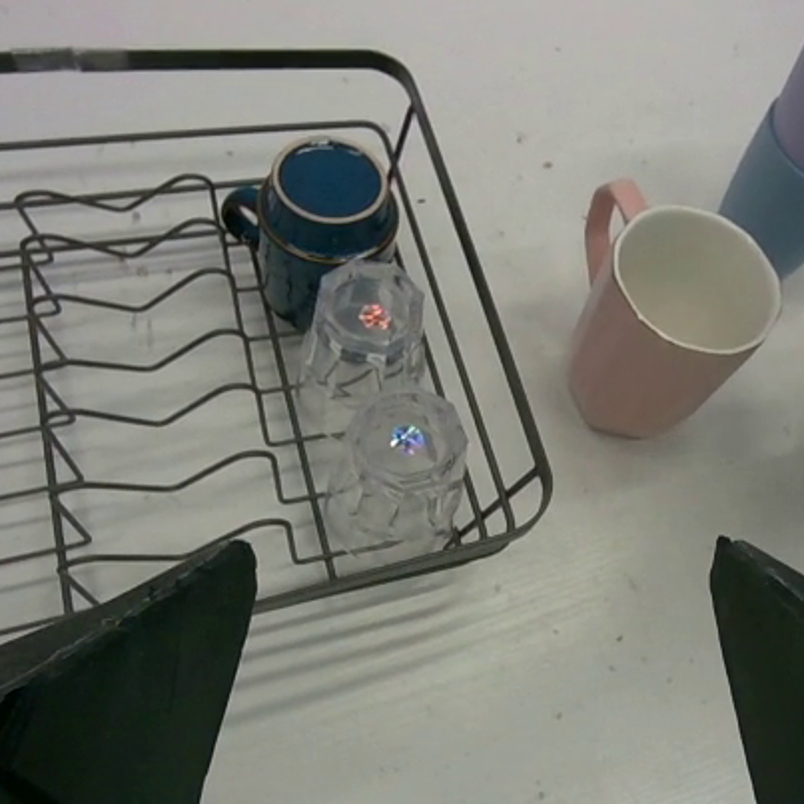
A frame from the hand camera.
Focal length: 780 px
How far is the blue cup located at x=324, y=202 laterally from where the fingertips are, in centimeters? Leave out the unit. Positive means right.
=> -7.5
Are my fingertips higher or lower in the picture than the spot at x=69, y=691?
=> higher
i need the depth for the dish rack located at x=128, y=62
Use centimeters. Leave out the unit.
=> 33.5
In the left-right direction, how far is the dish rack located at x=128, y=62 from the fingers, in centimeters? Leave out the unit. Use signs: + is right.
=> -16.0
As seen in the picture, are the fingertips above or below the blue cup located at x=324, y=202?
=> below
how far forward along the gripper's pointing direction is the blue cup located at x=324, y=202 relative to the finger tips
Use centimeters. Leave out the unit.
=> 22.9
